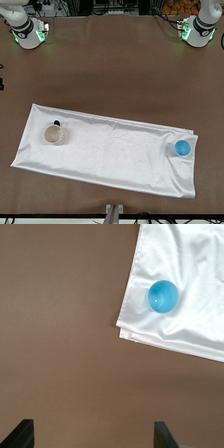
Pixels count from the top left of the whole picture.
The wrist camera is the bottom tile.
Operator: The blue cup at (163, 297) width?
Robot: 2.9 inches
